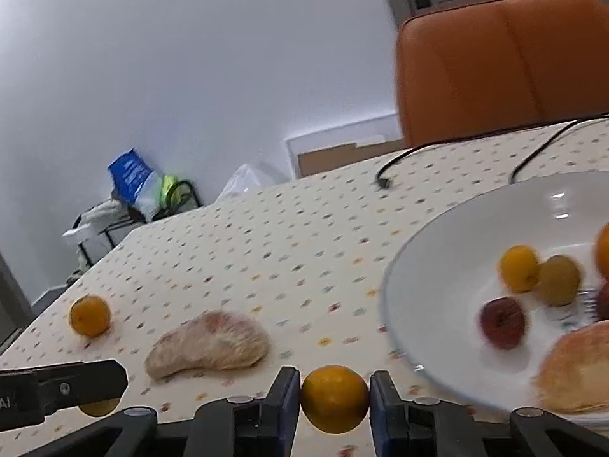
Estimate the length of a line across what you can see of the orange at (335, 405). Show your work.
Actual size: about 1.9 cm
Endpoints: (335, 365), (335, 434)
Apparent size = 434 - 365 = 69 px
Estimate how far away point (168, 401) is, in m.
0.275
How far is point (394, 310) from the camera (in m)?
0.224
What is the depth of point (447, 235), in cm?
28.1
